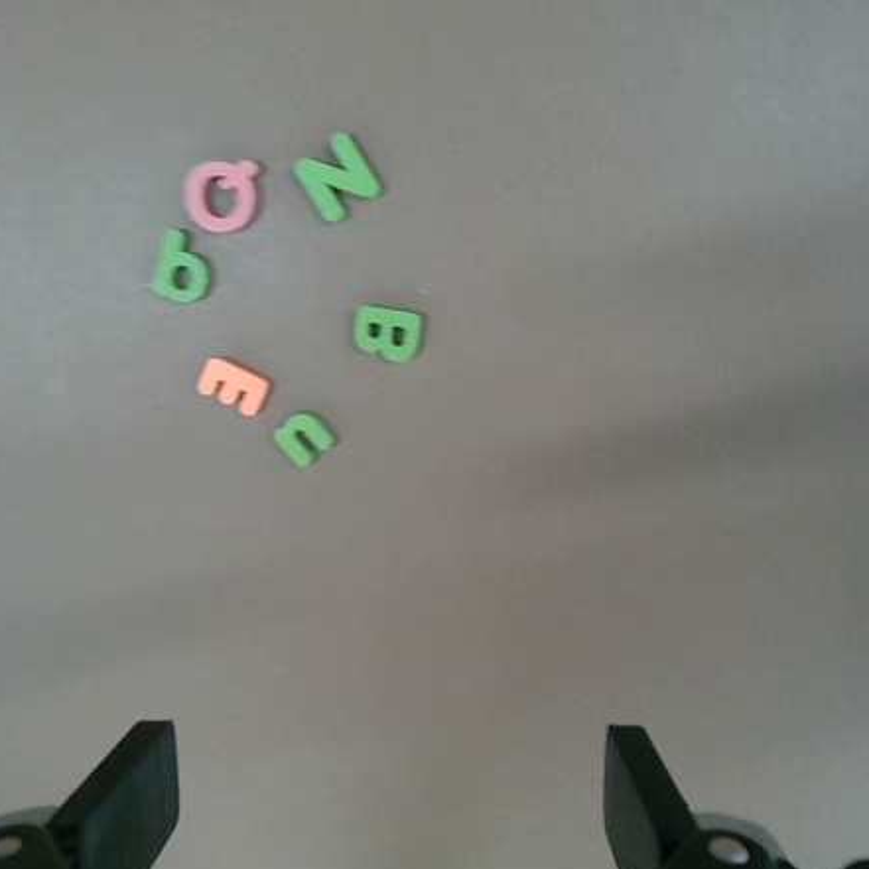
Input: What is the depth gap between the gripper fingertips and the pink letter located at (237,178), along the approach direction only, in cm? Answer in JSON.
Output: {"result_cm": 21.0}
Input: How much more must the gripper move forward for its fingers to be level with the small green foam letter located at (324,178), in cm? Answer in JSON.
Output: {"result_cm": 20.9}
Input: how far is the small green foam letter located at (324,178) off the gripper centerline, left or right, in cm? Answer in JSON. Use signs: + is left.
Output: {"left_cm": 4.3}
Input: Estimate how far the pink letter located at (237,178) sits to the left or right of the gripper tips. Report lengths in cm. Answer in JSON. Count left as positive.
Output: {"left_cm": 8.4}
